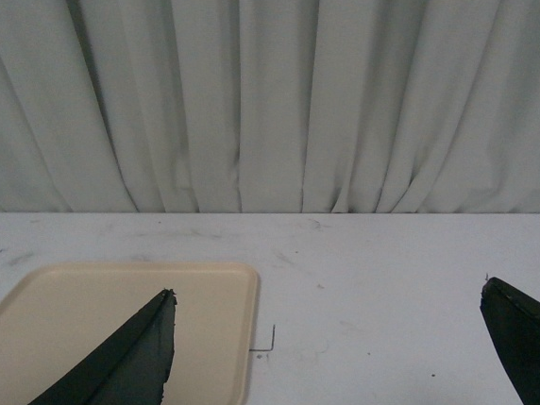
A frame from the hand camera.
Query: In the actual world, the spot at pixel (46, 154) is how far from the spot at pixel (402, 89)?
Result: approx 20.7 in
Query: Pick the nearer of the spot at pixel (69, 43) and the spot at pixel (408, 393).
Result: The spot at pixel (408, 393) sits closer.
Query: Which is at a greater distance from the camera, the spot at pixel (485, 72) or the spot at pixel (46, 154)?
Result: The spot at pixel (46, 154) sits farther back.
